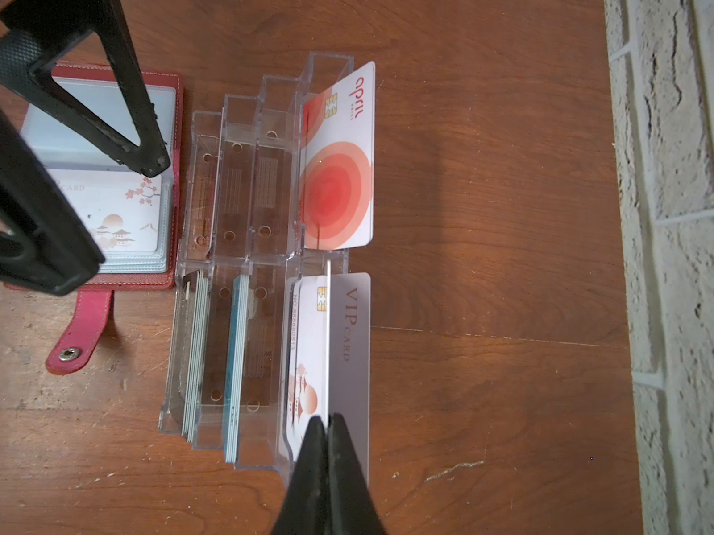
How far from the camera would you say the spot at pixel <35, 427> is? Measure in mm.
178
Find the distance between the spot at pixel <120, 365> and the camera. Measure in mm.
195
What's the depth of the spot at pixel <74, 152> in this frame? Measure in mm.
189
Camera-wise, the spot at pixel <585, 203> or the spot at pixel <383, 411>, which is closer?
spot at pixel <383, 411>
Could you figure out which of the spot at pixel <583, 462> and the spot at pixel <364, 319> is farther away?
spot at pixel <583, 462>
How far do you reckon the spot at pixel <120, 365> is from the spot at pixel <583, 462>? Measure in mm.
382
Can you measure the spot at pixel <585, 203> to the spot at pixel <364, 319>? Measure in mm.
308
